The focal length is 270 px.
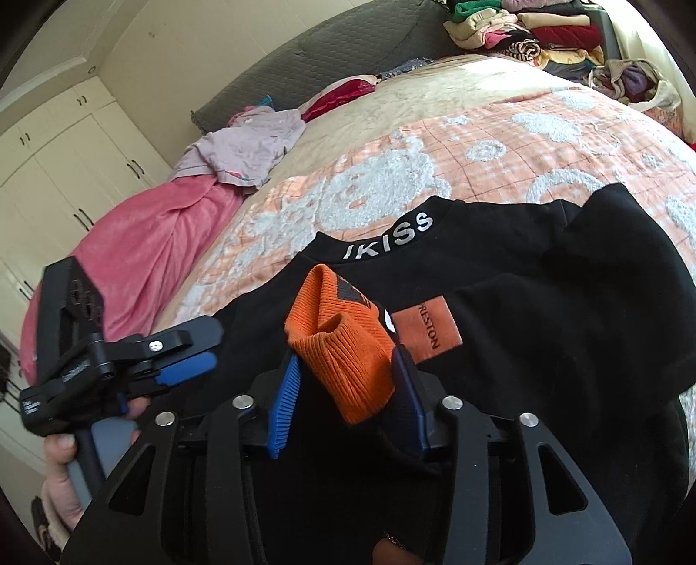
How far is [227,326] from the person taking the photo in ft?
0.952

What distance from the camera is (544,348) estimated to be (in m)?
0.121

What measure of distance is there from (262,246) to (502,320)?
37.9 cm

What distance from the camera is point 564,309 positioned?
0.125m

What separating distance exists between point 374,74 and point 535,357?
1895mm

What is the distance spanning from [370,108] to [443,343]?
0.905 m

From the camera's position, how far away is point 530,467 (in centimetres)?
4.4

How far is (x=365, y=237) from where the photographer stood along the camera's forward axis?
291 millimetres

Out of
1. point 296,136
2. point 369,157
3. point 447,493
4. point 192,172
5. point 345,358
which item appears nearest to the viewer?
point 447,493

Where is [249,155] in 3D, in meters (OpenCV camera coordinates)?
(-0.332, -0.444, 0.802)

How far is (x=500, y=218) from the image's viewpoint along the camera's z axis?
0.632 ft

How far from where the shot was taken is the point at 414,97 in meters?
0.650

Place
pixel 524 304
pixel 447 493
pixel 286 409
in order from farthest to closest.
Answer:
pixel 524 304, pixel 286 409, pixel 447 493

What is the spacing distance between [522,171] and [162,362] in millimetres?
355

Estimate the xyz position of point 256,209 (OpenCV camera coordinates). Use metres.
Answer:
(-0.211, -0.176, 0.587)

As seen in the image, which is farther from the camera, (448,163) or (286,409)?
(448,163)

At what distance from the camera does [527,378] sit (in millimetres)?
117

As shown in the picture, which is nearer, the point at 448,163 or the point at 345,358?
the point at 345,358

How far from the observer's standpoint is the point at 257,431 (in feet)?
0.221

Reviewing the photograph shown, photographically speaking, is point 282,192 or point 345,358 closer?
point 345,358

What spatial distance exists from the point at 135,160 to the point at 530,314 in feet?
9.875

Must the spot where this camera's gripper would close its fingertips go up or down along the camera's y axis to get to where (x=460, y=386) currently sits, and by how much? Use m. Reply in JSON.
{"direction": "down", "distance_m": 0.022}

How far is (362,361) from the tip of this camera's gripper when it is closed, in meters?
0.023

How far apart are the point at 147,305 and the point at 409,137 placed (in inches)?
25.94

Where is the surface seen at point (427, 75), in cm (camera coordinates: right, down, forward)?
(34.6, -89.1, 84.1)

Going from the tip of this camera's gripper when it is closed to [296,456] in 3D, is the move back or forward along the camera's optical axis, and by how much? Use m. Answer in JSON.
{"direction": "forward", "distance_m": 0.022}

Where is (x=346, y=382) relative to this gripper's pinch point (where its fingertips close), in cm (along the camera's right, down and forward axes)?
(-0.1, 0.3, -2.5)
